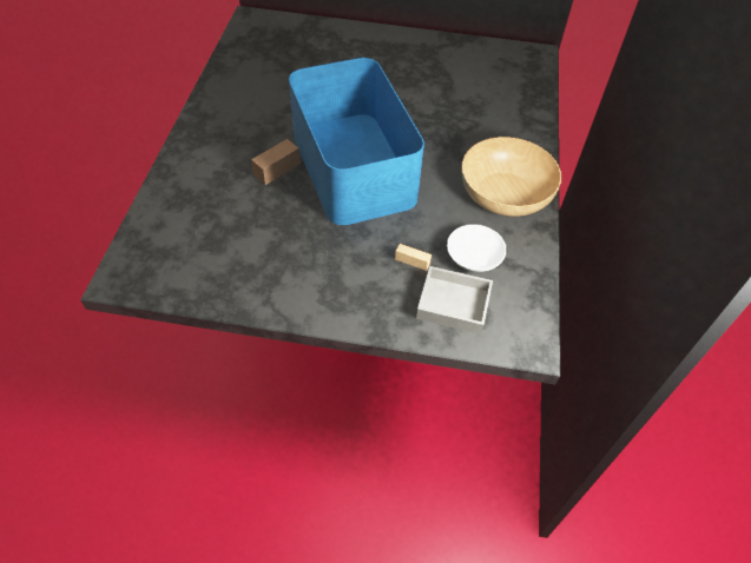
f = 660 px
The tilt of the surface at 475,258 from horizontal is 0°.
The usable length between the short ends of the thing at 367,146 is 26.3 cm.
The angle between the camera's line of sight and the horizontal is 53°.
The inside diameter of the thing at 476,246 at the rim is 9.1 cm.
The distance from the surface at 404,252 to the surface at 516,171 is 30.0 cm.
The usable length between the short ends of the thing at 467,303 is 9.4 cm.
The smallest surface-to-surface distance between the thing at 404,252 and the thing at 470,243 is 2.9 cm.
